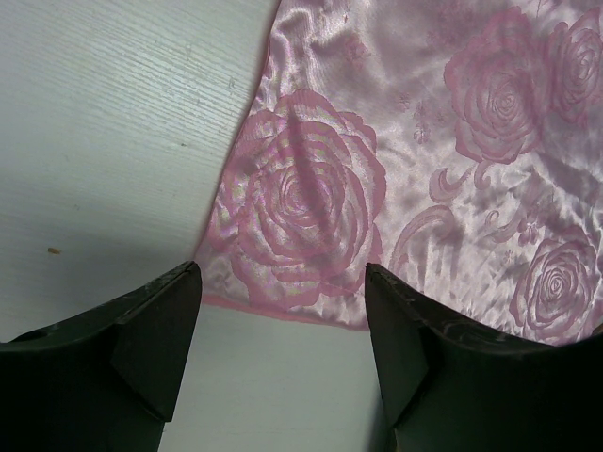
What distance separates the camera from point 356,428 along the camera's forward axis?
355 millimetres

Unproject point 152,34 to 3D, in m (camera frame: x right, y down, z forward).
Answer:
(-0.085, -0.117, 0.219)

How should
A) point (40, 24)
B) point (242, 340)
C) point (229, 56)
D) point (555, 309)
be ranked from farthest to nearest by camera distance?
point (555, 309) > point (242, 340) > point (229, 56) > point (40, 24)

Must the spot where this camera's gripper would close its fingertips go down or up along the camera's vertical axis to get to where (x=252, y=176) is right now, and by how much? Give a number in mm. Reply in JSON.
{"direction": "up", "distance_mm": 54}

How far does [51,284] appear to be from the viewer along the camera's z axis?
224 millimetres

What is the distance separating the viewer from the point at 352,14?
0.872 feet

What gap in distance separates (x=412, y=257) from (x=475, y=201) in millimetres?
87

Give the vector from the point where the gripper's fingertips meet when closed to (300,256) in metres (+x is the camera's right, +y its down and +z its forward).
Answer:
(0.010, 0.004, 0.137)

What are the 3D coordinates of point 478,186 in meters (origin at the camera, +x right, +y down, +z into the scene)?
(0.175, -0.041, 0.350)

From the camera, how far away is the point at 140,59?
0.220 meters

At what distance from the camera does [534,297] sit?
0.423 m

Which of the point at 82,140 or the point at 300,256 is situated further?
the point at 300,256

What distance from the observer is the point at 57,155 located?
21.2 cm

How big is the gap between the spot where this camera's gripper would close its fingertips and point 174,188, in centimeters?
12.6

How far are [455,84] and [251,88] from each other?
18.4 cm

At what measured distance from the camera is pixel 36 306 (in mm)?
223

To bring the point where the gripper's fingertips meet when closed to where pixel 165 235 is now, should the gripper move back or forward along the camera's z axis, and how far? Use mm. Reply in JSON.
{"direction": "forward", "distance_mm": 97}

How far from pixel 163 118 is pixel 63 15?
72 millimetres

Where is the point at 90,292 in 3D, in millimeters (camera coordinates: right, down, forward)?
(-130, 40, 234)

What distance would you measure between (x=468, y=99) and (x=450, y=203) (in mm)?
94

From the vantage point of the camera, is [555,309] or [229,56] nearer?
[229,56]

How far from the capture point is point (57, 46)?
0.663 feet

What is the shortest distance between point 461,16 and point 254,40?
18.5cm

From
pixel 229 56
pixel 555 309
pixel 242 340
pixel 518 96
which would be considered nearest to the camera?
pixel 229 56

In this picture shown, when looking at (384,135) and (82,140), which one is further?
(384,135)

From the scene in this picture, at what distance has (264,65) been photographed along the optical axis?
0.819 feet

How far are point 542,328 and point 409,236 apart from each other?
0.254 m
